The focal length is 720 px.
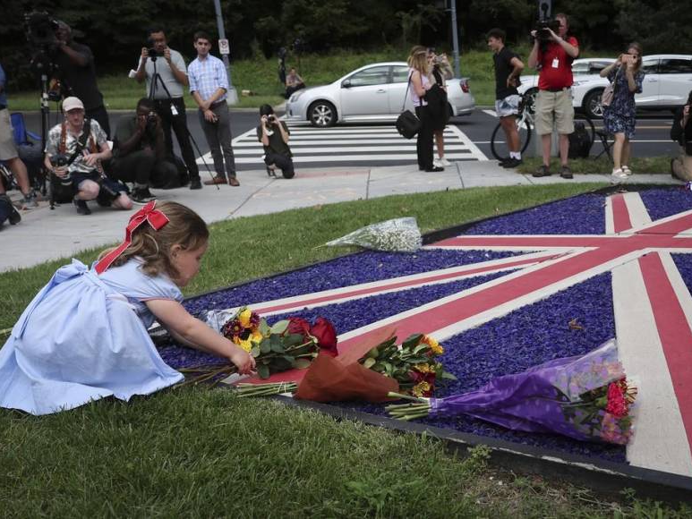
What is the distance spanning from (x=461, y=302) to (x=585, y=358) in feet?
6.12

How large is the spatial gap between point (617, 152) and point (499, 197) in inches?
84.4

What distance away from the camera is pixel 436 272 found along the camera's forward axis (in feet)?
17.6

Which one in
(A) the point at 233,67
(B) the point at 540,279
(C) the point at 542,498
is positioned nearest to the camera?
(C) the point at 542,498

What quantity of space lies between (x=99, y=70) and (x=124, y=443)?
44679mm

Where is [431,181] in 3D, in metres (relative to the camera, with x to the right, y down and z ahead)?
(1.19, -1.08, 10.01)

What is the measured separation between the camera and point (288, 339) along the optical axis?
361 centimetres

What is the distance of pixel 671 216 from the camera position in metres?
6.59

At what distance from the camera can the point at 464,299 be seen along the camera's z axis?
4.66 metres

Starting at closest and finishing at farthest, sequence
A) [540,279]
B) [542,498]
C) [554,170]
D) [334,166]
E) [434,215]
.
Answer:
[542,498], [540,279], [434,215], [554,170], [334,166]

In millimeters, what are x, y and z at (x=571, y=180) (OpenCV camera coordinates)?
(2828, -994, 9118)

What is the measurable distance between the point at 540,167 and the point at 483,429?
24.4 ft

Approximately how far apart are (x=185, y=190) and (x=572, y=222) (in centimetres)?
557

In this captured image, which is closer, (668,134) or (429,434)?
(429,434)

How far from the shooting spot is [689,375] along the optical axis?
11.0 feet

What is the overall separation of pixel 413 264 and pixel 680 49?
28312 mm

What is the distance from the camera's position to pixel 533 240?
20.0 feet

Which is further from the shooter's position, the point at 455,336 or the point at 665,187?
the point at 665,187

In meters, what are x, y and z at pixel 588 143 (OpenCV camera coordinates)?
(3.49, -1.67, 10.48)

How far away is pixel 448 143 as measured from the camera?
580 inches

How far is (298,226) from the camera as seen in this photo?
7019 millimetres

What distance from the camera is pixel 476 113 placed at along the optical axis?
2123 cm

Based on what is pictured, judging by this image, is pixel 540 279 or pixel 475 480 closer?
pixel 475 480
